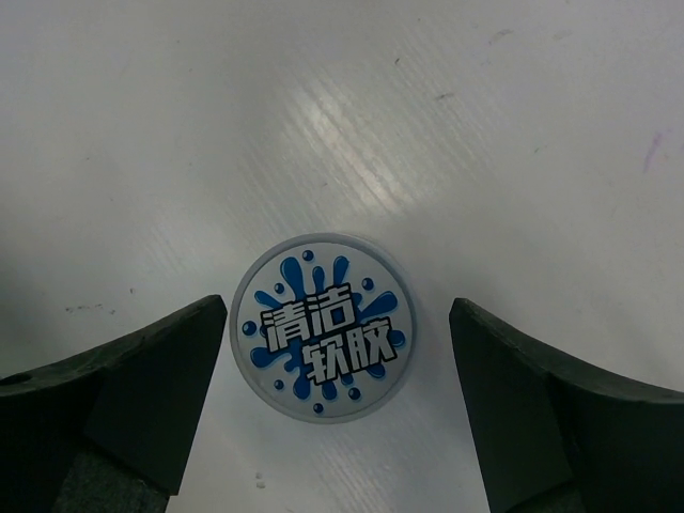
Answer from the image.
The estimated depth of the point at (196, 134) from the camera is 205 mm.
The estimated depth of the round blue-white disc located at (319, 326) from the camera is 137 mm.
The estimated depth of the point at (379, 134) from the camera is 199 mm.
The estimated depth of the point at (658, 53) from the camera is 189 mm.
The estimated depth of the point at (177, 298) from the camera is 211 mm.
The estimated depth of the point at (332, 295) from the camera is 136 mm.
